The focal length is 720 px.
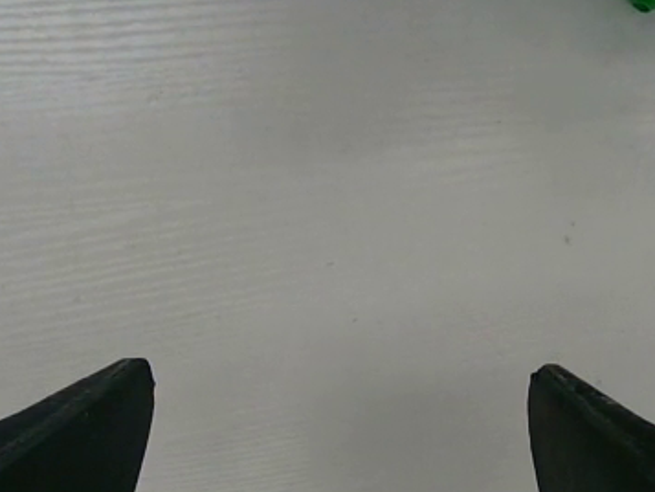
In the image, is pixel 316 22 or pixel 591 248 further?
pixel 591 248

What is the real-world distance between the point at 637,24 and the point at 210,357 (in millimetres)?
232

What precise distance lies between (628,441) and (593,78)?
0.809 ft

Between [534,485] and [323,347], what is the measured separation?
12.0cm

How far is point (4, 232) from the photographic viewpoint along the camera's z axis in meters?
0.282

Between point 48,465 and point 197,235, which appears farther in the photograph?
point 197,235

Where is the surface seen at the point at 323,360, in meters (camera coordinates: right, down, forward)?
(-0.001, 0.049, 0.303)

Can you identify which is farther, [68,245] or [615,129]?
[615,129]

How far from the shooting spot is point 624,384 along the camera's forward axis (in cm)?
32.3

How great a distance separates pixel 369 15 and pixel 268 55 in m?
0.044

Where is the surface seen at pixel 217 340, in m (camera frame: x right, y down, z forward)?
(-0.045, 0.039, 0.297)

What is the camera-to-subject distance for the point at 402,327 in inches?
12.07

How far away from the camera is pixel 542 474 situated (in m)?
0.132

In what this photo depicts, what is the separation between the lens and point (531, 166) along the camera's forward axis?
0.309 meters

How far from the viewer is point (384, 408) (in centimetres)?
30.8

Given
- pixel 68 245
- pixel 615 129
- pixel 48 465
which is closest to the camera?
pixel 48 465

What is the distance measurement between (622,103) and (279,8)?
153mm

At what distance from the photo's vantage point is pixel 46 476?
0.100 m

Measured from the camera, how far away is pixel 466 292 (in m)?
0.309

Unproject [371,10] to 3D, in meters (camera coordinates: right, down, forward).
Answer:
(0.018, -0.094, 0.294)

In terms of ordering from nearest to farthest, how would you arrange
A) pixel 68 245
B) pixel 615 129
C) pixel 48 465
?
pixel 48 465, pixel 68 245, pixel 615 129

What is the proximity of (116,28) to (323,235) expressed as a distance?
112 mm

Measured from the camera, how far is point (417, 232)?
304 mm
